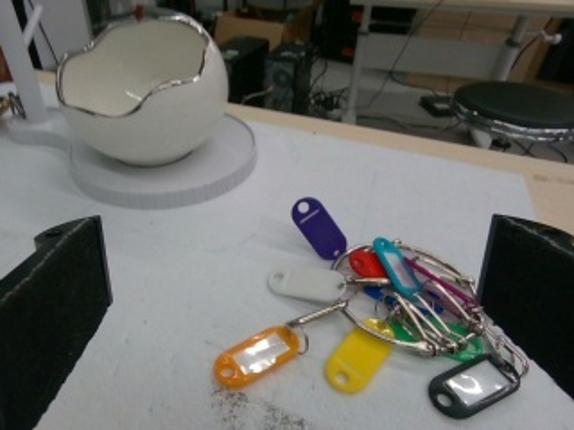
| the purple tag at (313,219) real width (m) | 0.021 |
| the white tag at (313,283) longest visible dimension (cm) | 4.7 |
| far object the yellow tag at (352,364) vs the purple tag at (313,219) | purple tag |
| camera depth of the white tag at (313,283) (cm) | 23.2 |
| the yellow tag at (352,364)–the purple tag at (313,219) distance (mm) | 92 |
